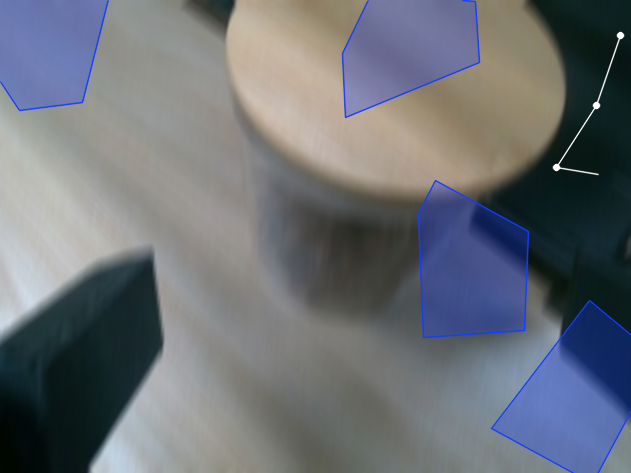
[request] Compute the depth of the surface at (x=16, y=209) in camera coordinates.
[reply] ~154 millimeters
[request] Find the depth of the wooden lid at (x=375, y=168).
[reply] ~72 millimeters
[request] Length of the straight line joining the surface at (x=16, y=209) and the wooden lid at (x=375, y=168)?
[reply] ~143 millimeters
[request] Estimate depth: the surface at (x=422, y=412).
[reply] ~138 millimeters
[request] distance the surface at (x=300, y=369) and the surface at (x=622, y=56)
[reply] ~202 millimeters
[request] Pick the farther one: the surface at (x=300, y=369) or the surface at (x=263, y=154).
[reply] The surface at (x=300, y=369)
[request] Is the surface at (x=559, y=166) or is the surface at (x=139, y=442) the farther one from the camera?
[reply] The surface at (x=559, y=166)
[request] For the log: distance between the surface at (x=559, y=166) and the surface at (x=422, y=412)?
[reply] ~107 millimeters
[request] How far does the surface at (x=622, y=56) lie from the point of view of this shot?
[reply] ~196 millimeters
